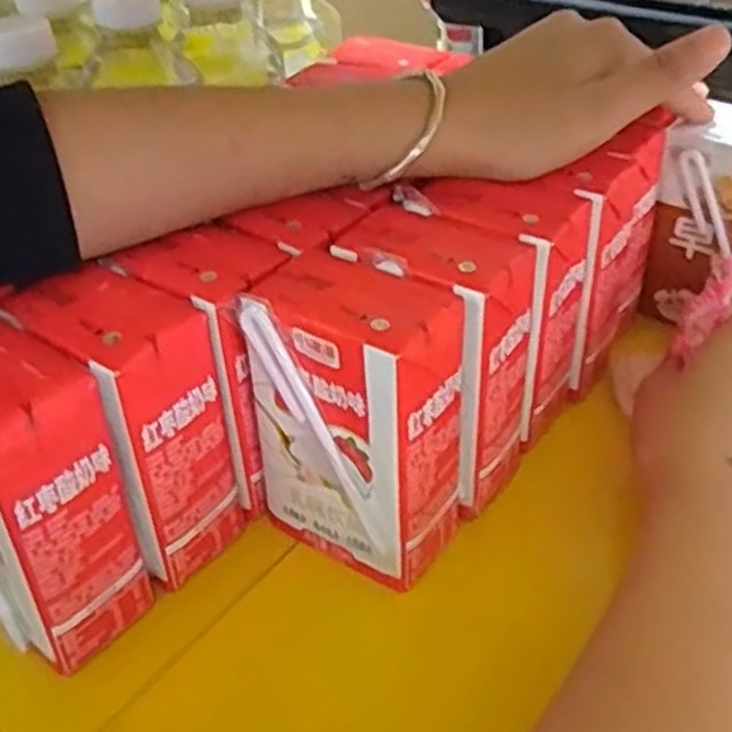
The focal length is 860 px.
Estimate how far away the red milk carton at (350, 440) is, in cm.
30.6
